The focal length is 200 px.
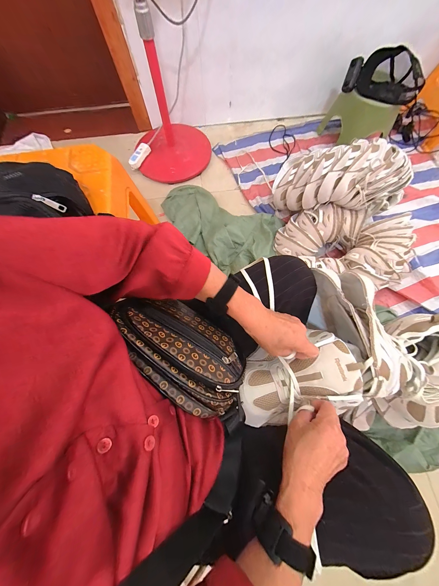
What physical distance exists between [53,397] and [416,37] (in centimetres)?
187.2

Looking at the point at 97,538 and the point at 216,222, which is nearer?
the point at 97,538

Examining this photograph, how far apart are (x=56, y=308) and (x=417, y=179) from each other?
5.257ft

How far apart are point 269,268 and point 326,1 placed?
1348 mm

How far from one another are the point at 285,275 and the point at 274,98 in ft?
4.33

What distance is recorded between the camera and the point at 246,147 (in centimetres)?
115.6

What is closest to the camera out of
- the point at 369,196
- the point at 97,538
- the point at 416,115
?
the point at 97,538

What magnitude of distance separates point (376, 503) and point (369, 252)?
2.250 feet

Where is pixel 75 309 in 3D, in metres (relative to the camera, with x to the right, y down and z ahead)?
(-0.139, 0.016, 0.193)

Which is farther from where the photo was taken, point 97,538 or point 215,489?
point 215,489

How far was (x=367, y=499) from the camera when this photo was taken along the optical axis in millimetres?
273

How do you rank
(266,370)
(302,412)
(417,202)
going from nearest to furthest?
(302,412) → (266,370) → (417,202)

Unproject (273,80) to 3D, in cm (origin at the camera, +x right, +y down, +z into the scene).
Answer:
(28.9, -113.7, 107.3)

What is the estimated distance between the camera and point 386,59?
0.82m

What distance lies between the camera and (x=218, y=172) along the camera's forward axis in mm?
1089

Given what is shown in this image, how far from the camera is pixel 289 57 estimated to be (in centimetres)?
100.2

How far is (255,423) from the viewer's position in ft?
1.18

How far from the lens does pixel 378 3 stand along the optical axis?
87.7cm

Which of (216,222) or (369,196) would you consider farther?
(216,222)

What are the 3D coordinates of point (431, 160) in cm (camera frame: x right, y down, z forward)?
(109.8, -68.5, 103.7)

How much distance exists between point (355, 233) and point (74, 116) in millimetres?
2185

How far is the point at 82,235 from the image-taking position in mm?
224

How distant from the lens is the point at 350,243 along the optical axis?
2.703ft
